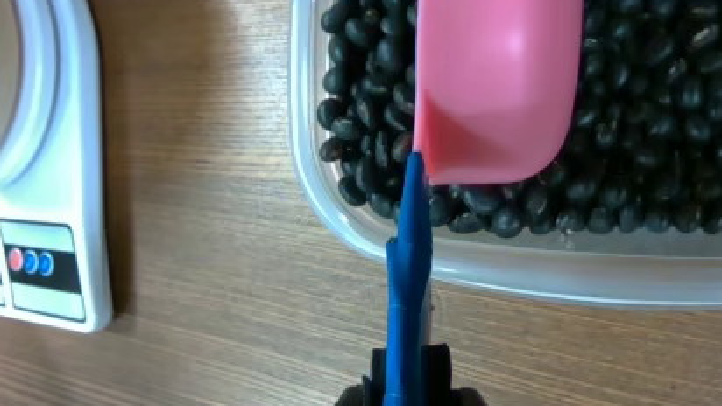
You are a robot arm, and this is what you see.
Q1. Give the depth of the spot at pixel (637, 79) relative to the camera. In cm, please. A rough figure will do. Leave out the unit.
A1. 17

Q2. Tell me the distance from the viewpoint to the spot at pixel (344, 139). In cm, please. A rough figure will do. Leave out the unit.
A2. 17

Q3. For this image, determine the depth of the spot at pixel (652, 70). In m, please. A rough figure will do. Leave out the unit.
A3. 0.17

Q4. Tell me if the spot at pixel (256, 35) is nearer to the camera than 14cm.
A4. Nope

